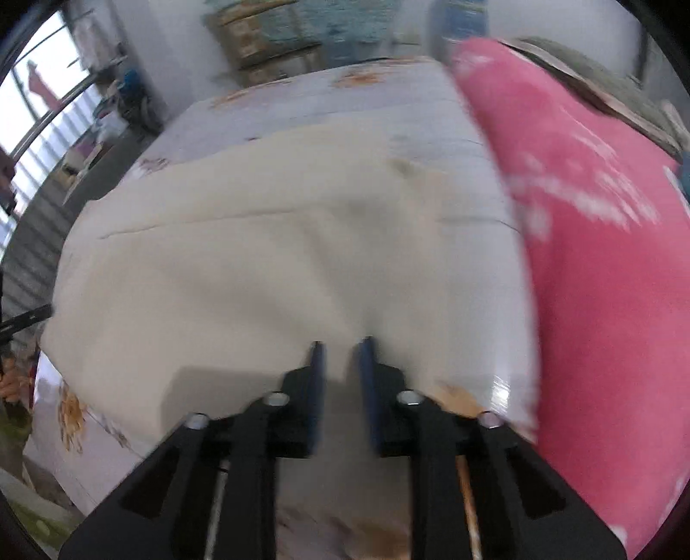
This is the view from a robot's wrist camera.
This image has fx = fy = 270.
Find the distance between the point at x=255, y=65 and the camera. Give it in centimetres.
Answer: Approximately 82.8 cm
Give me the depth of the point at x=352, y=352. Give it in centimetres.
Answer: Approximately 11.9 cm
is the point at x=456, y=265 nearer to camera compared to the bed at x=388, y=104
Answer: Yes
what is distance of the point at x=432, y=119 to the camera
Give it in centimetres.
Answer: Approximately 22.4 cm
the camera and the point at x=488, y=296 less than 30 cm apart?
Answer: Yes
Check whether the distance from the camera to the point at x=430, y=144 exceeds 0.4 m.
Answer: No
